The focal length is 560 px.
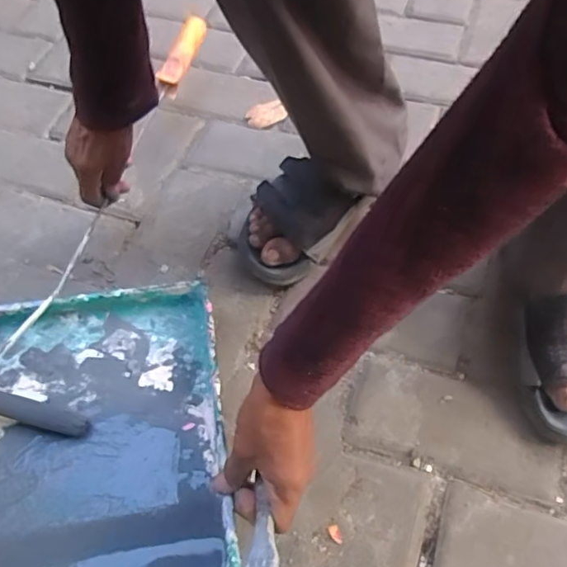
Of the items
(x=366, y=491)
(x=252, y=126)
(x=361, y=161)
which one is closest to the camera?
(x=366, y=491)

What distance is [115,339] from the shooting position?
0.608 metres

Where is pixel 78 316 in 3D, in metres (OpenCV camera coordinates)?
(-0.232, 0.040, 0.622)

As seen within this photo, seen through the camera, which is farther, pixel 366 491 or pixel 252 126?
pixel 252 126

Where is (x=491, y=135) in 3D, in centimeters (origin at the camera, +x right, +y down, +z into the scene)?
(10.3, -7.2, 28.8)

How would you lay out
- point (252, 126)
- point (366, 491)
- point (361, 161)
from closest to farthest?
point (366, 491), point (361, 161), point (252, 126)

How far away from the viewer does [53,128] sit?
85.7cm

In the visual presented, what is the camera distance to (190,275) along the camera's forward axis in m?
0.690

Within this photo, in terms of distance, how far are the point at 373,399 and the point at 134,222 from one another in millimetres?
388

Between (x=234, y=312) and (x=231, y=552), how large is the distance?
0.962ft

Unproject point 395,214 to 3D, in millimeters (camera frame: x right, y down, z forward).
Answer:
(66, -39, 338)

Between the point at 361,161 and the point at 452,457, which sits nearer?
the point at 452,457

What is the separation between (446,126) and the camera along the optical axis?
32.8 cm

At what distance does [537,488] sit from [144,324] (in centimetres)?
43.6

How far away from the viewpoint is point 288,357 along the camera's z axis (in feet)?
1.267

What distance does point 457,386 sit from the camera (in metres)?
0.587

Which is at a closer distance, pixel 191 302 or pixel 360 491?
pixel 360 491

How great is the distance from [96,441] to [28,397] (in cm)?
9.4

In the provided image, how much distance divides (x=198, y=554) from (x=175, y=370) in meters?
0.184

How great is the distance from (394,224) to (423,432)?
0.300 m

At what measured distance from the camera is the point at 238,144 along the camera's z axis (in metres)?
0.820

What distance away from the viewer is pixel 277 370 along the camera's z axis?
38.9cm

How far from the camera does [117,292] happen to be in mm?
614
